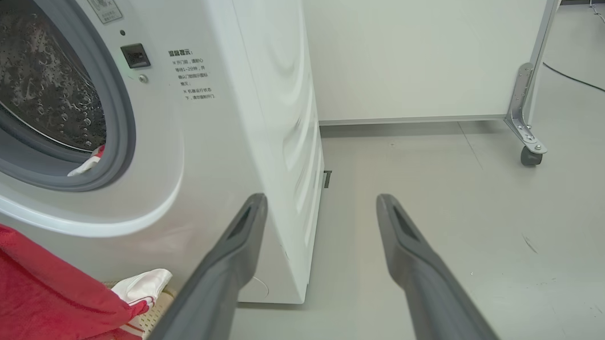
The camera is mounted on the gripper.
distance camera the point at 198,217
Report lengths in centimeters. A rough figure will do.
38 cm
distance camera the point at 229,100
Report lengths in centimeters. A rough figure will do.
27 cm
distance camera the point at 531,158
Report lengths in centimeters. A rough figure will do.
74 cm
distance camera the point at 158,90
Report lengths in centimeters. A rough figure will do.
29 cm
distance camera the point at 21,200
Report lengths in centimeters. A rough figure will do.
43 cm
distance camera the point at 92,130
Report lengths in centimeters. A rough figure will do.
60 cm
